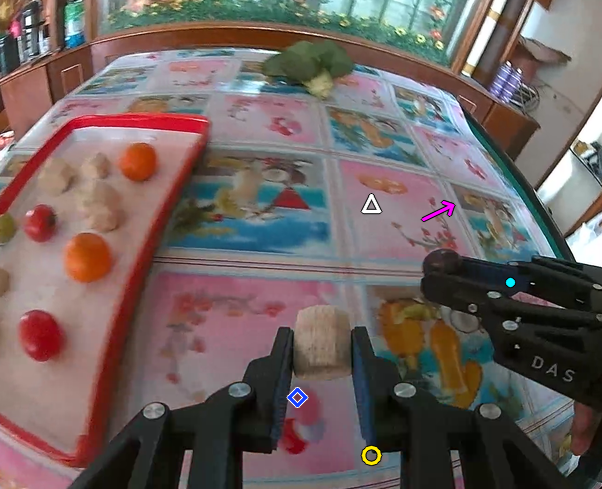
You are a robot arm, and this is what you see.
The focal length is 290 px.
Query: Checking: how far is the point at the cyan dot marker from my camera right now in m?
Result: Looks like 0.143 m.
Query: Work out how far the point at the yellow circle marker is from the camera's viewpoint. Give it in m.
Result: 0.123 m, roughly.
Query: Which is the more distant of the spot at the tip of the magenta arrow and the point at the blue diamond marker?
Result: Probably the spot at the tip of the magenta arrow.
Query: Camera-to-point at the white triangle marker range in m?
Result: Somewhere near 0.254 m.
